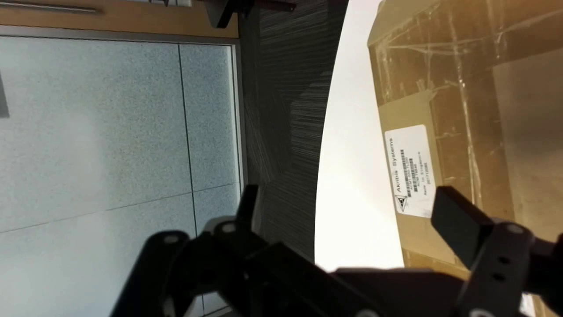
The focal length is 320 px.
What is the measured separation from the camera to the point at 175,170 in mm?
2306

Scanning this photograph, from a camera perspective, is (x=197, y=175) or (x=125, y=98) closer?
(x=125, y=98)

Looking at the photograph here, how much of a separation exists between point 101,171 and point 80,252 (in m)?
0.529

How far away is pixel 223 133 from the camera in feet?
8.100

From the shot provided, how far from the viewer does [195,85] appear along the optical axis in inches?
89.74

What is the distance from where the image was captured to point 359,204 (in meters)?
0.416

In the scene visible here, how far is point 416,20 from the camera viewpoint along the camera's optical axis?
0.245 meters

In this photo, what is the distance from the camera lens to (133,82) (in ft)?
6.751

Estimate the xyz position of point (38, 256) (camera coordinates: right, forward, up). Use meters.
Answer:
(-1.463, 1.925, -0.575)

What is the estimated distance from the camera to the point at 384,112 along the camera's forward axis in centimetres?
29.8

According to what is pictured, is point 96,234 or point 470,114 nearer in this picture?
point 470,114

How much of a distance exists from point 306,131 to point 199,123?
931mm

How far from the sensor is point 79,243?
2.038 meters

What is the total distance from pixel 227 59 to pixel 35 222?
1.596 meters

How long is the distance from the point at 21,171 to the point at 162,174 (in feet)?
2.529

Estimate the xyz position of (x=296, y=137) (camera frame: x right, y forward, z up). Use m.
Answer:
(0.071, 1.896, 0.132)

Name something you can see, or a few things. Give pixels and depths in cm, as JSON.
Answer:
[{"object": "box", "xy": [466, 110], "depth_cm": 22.0}]

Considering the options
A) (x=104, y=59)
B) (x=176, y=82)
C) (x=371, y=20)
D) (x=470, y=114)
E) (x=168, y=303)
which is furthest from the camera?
(x=176, y=82)
